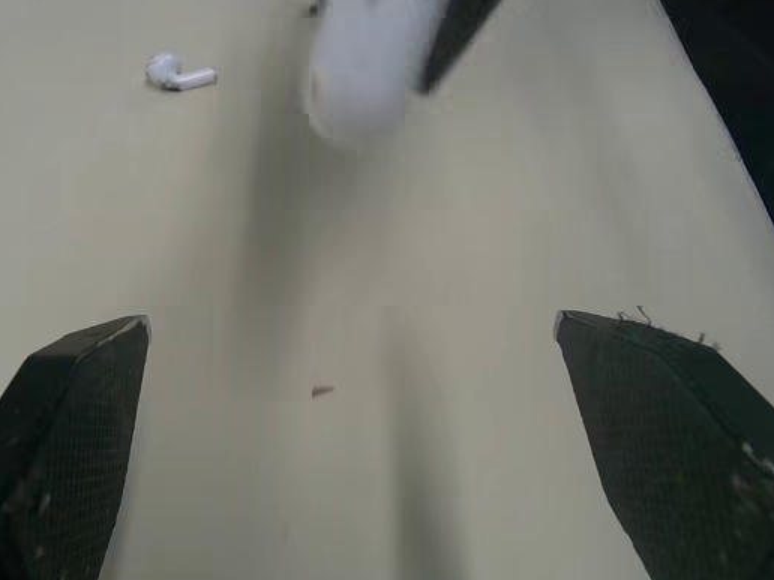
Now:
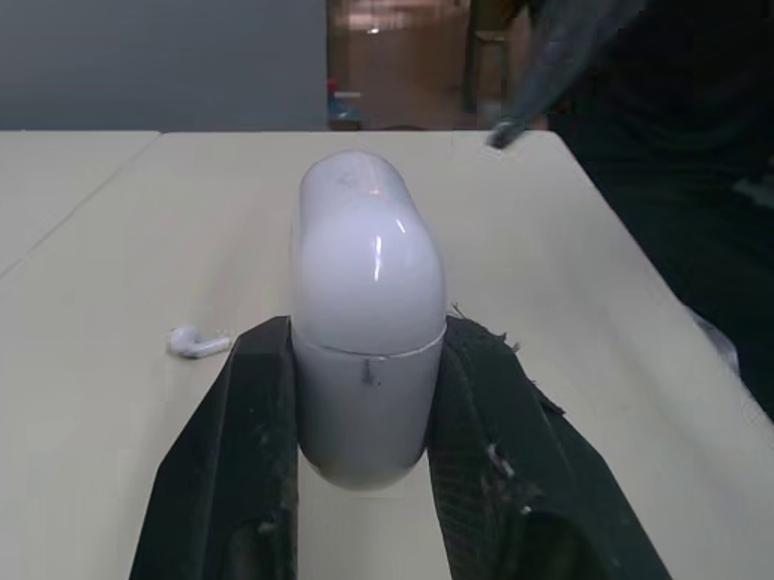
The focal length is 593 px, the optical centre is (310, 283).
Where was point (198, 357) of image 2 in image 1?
[181, 89]
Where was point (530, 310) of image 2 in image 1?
[533, 63]
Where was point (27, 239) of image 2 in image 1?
out of view
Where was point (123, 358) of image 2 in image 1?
[100, 87]
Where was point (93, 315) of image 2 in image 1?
[62, 40]
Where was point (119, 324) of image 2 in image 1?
[91, 51]
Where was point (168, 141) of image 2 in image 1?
out of view
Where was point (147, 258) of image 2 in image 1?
out of view
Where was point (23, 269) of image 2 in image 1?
out of view
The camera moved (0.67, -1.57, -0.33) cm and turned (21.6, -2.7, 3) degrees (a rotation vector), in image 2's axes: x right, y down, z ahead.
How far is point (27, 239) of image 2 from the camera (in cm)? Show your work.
In image 1: out of view, so can't triangulate
Depth ~ 40.0 cm
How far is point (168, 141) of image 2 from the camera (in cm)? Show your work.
In image 1: out of view, so can't triangulate
Depth ~ 56.1 cm
